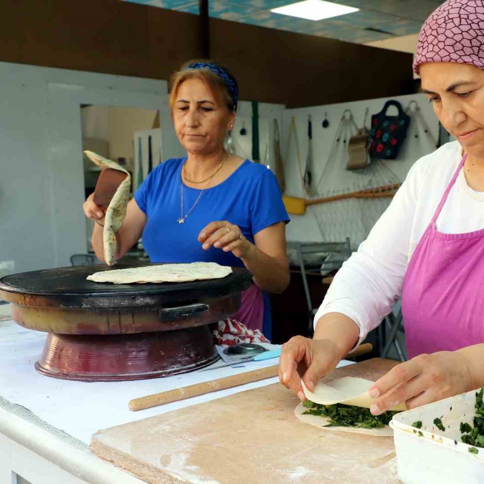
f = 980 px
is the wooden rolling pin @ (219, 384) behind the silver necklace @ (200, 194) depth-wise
No.
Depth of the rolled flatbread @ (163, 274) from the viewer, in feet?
6.6ft.
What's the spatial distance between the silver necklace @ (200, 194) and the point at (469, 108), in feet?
3.2ft.
